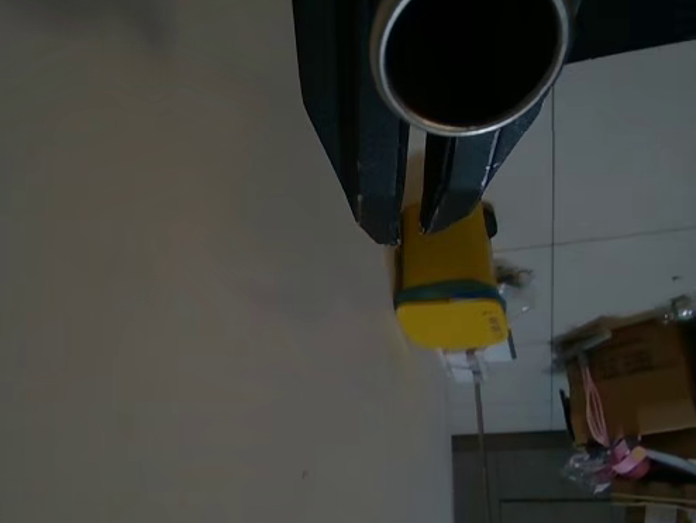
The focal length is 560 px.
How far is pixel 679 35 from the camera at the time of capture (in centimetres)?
87.4

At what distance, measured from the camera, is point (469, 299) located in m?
1.019

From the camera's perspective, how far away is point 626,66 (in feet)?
3.009

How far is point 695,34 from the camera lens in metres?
0.872

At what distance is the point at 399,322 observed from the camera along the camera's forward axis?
111.1 centimetres
